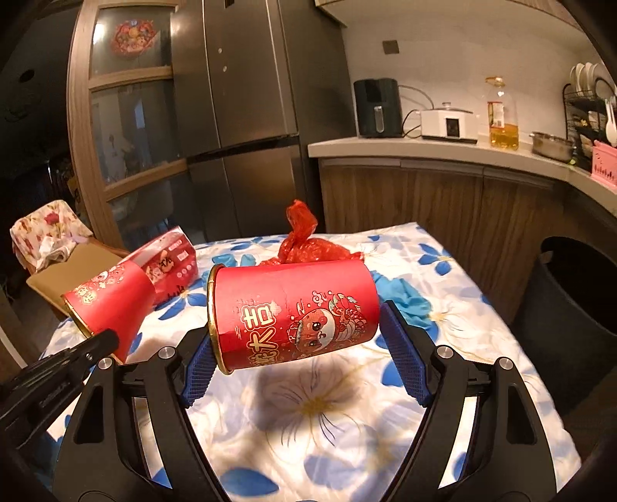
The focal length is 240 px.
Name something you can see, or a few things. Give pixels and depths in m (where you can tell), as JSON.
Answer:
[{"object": "snack bag", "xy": [173, 262], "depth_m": 0.317}, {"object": "dark bin", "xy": [570, 309]}, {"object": "wooden counter", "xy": [423, 148], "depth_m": 0.625}, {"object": "red paper cup", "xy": [112, 305], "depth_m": 0.140}, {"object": "blue glove", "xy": [404, 297], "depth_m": 0.235}, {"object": "red plastic bag", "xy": [308, 243], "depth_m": 0.305}]

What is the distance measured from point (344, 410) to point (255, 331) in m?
0.124

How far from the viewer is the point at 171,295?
310 mm

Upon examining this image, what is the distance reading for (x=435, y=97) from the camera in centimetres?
89.1

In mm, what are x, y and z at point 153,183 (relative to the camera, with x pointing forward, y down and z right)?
(1026, -330, -805)

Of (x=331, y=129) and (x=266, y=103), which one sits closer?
(x=266, y=103)

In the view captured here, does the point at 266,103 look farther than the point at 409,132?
No

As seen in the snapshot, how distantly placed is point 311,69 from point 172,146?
85.5 centimetres

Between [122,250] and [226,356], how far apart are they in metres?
1.053

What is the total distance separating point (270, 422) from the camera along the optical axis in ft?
0.491

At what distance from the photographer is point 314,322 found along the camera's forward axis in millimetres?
102

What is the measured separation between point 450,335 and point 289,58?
3.010ft

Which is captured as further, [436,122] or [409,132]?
[409,132]

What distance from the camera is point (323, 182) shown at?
0.893 metres

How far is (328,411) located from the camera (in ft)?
0.508

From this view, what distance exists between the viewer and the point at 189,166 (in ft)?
3.659

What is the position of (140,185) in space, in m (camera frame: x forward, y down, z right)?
(0.945, -0.306, -0.830)

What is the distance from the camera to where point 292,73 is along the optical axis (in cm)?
68.0
